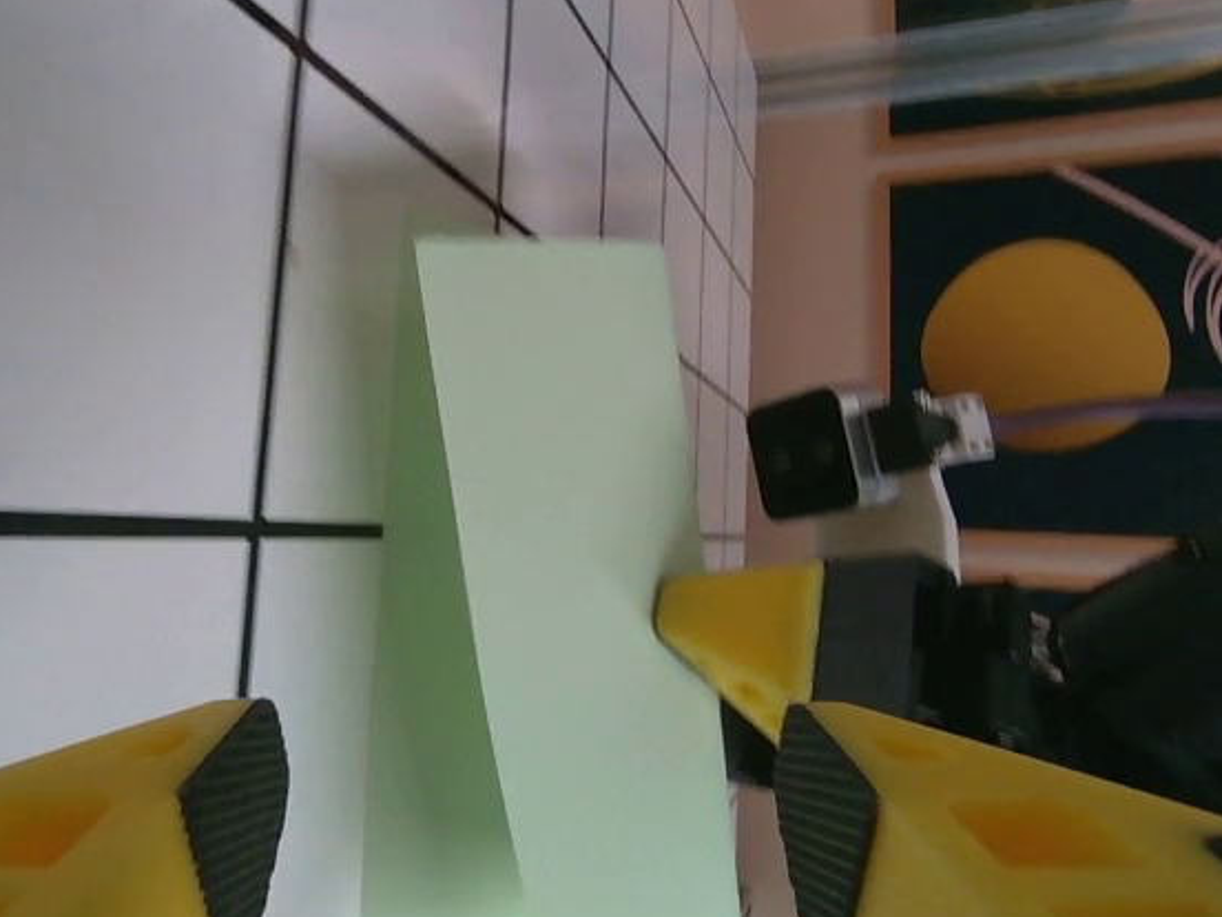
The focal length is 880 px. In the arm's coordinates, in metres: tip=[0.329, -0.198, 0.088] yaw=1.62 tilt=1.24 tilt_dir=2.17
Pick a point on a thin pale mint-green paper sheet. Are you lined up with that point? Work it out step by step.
Thin pale mint-green paper sheet: at (550, 798)
Where the gripper would land if it went straight down: (13, 672)
Error right in the picture ≈ 0.090 m
Error up in the picture ≈ -0.041 m
Picture right, in the arm's axes = (cos(yaw), sin(yaw)) = (cos(1.62), sin(1.62)) = (-0.049, 0.999)
Picture up, in the arm's axes = (-sin(yaw), cos(yaw)) = (-0.999, -0.049)
Move = error right × picture right + error up × picture up = 0.090 × (-0.049, 0.999) + (-0.041) × (-0.999, -0.049) = (0.037, 0.092) m
Target = tip + move = (0.329, -0.198) + (0.037, 0.092) = (0.366, -0.106) m
Distance to move = √(0.037² + 0.092²) = 0.099 m
Lined up (within 0.02 m)? 0.099 ≥ 0.02, so no
